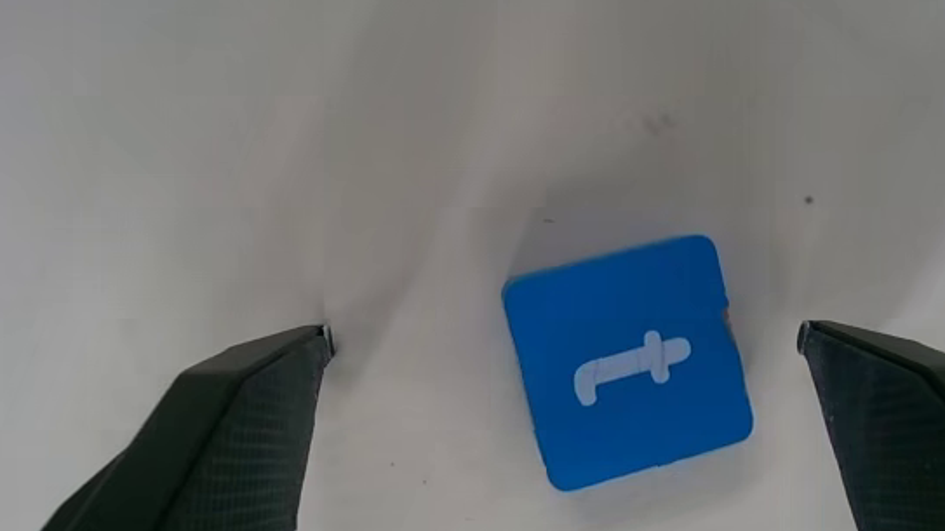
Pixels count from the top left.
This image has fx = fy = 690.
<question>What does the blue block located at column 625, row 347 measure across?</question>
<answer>3.1cm.</answer>
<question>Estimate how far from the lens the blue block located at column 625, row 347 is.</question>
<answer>9.9cm.</answer>
